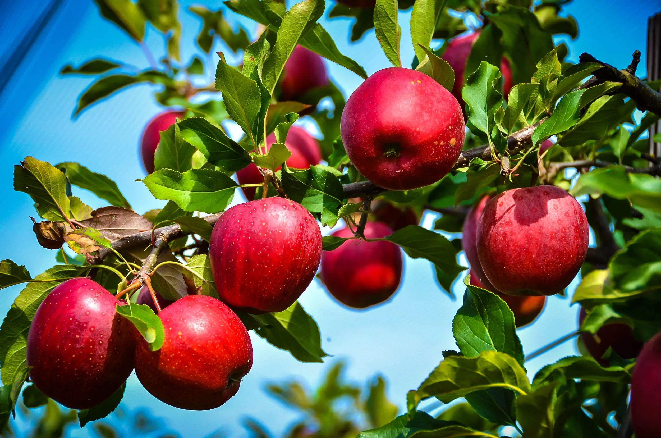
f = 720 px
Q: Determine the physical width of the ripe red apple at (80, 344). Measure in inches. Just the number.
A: 3.1
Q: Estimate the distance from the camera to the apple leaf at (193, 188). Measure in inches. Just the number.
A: 19.0
